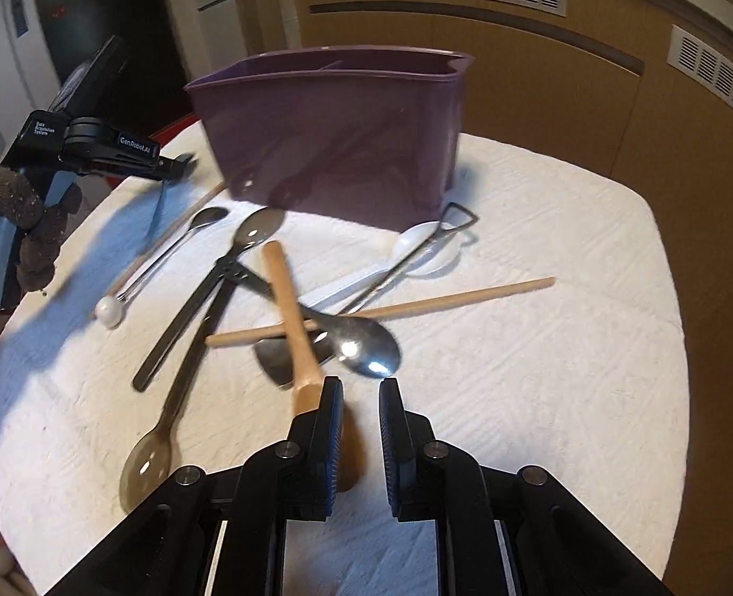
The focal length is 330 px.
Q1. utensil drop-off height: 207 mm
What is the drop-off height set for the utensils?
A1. The utensil drop-off height is 207 mm.

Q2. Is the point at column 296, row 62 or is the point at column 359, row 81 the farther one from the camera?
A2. The point at column 296, row 62.

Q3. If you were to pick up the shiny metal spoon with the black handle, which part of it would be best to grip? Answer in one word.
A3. Handle

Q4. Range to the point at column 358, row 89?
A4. 14.1 cm.

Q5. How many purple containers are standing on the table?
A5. There is one purple container on the table.

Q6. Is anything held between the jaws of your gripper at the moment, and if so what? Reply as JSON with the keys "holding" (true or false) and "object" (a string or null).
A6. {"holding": false, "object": null}

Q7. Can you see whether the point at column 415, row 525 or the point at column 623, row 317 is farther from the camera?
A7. The point at column 623, row 317.

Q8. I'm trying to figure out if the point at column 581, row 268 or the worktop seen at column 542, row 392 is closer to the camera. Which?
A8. The worktop seen at column 542, row 392.

